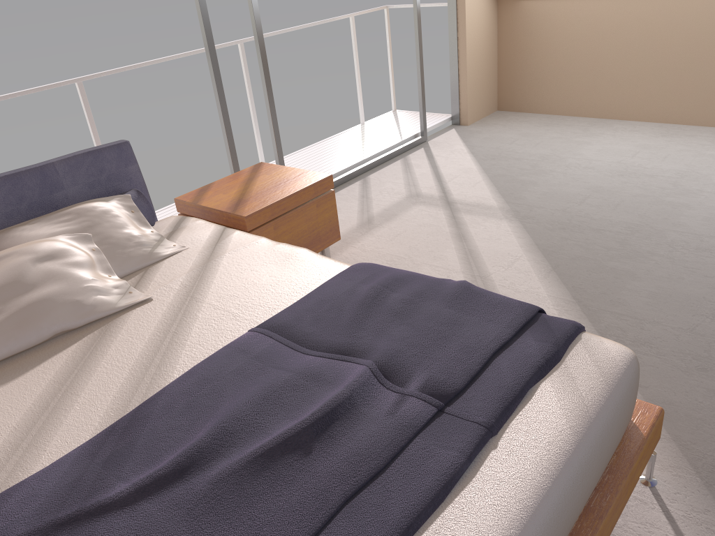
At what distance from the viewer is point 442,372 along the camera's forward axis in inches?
65.0

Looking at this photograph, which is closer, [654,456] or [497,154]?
[654,456]

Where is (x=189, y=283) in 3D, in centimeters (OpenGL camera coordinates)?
(-63, -6, -234)

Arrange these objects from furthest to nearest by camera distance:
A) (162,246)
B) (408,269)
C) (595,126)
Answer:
(595,126) > (408,269) > (162,246)

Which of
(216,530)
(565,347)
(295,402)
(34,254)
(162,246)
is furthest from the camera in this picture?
(162,246)

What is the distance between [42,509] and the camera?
1376mm

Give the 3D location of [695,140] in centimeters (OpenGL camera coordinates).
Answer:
(265, 100, -484)

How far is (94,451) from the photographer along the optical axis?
155 centimetres

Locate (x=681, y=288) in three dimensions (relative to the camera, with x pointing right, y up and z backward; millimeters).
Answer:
(1569, -100, -2995)

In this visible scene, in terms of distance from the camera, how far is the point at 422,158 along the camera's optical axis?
5.15 m

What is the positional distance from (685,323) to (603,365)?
133 centimetres

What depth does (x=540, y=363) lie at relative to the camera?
1662mm

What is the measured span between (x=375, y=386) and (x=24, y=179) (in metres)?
1.85

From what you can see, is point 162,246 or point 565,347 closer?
point 565,347

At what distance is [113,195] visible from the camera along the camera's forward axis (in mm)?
2860

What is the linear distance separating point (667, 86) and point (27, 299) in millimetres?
5090

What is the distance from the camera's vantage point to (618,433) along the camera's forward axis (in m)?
1.63

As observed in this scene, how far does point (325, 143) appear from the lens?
560 cm

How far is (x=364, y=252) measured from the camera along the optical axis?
3.70 meters

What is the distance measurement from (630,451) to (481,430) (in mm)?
556

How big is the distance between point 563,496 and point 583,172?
140 inches

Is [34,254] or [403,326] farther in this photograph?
[34,254]

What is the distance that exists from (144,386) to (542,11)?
514 centimetres
